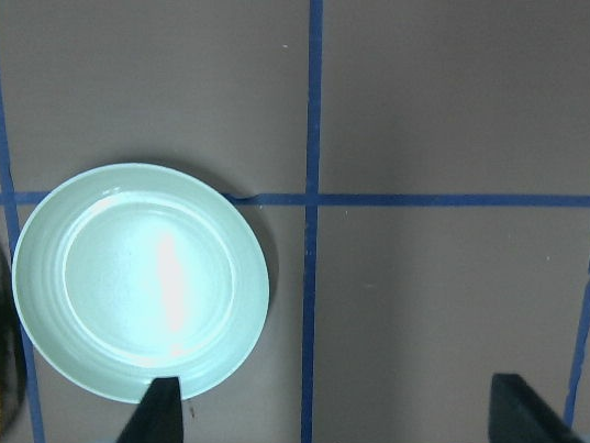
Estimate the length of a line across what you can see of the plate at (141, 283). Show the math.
True size ≈ 19.9 cm
Opposite edges: (12, 283), (267, 283)
Apparent size = 267 - 12 = 255 px
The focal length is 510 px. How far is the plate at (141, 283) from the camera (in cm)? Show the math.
Depth = focal length * true size / apparent size = 510 * 19.9 / 255 = 39.8 cm
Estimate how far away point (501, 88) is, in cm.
39.2
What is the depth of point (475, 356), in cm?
44.7
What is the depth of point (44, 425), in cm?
45.9
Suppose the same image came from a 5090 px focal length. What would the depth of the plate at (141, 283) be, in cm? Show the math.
Depth = focal length * true size / apparent size = 5090 * 19.9 / 255 = 397.2 cm
